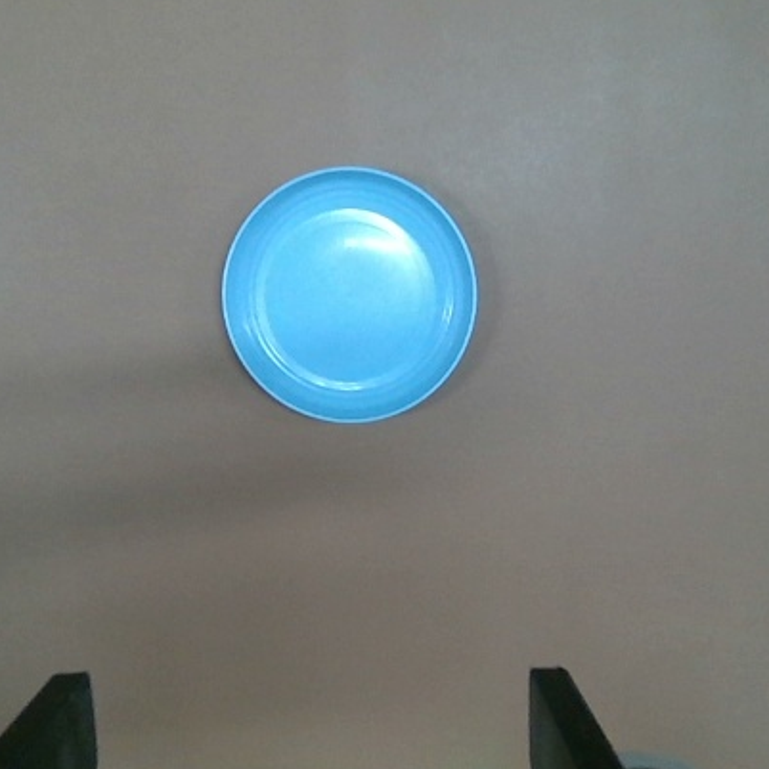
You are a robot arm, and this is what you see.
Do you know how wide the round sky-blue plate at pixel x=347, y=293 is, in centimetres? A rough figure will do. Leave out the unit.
20
